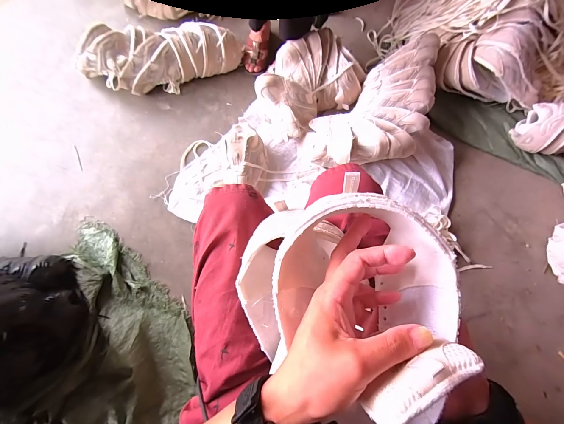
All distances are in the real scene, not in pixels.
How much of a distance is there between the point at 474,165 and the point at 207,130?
0.91 meters

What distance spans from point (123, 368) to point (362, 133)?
2.982 ft

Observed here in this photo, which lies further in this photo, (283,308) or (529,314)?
(529,314)

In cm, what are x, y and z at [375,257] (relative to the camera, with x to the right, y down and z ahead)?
(7.8, 3.8, 21.8)

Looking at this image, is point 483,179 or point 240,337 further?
point 483,179

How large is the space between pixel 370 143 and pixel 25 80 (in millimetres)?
1261

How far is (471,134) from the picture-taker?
0.86 meters

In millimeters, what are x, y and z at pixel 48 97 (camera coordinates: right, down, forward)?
(-847, -415, 949)

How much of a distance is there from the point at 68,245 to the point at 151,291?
31.3 cm

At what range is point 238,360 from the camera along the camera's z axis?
33.0cm

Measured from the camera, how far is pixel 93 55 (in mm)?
808

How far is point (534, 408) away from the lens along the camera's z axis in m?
0.69

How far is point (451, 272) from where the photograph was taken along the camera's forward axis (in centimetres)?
21.9

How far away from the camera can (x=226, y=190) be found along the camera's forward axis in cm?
39.5

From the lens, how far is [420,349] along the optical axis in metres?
0.19

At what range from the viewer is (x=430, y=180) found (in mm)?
831

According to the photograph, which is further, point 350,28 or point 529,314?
point 350,28

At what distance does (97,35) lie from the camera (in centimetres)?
81.2

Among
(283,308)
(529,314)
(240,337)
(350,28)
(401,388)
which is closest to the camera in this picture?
(401,388)

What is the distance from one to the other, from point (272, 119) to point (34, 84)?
91.4 cm

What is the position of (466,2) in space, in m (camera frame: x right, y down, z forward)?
(0.508, -0.575, 0.719)

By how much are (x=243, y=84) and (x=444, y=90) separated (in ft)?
2.21

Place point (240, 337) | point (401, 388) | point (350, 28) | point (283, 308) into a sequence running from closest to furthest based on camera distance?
point (401, 388) < point (283, 308) < point (240, 337) < point (350, 28)
